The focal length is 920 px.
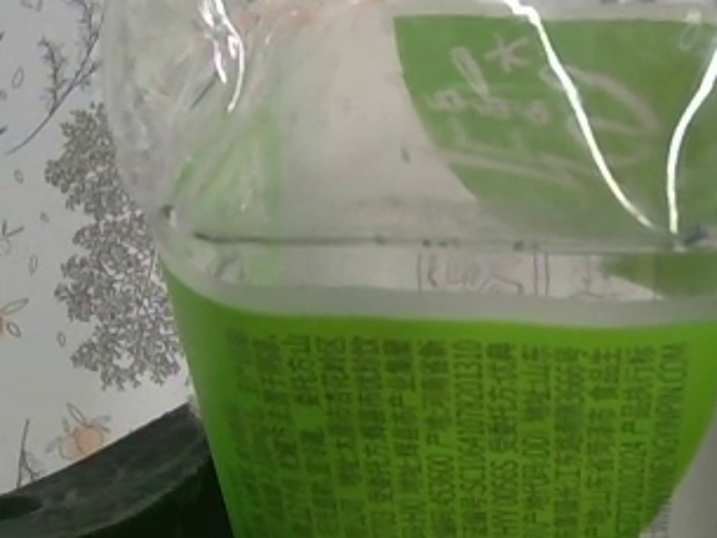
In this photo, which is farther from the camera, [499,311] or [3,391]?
[3,391]

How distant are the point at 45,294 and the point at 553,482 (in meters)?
0.35

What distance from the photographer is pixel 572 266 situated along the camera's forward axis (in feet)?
0.20

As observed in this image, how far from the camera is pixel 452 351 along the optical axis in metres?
0.06

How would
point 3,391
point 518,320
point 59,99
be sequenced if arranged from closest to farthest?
point 518,320, point 3,391, point 59,99

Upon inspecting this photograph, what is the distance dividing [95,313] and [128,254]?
0.084ft

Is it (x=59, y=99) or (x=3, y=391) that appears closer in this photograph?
(x=3, y=391)

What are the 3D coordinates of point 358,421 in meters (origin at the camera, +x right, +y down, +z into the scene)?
(0.000, 0.011, 0.066)

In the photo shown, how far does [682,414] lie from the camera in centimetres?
6.1

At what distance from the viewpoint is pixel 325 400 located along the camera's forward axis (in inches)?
2.59

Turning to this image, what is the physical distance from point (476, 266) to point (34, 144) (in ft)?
1.21

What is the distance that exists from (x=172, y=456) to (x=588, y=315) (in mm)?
52

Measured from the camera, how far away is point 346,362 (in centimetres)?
6.4

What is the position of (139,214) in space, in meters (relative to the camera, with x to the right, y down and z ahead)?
(-0.086, -0.022, 0.386)

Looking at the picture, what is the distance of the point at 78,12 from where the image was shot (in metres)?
0.41

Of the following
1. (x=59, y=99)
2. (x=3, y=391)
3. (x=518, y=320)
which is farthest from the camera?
(x=59, y=99)

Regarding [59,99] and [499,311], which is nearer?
[499,311]

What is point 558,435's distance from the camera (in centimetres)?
6.3

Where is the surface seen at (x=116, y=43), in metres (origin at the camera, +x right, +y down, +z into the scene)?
(-0.095, -0.091, 0.383)

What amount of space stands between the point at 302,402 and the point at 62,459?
0.33 meters

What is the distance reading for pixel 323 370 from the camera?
64mm

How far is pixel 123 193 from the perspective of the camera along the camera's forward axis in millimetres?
388
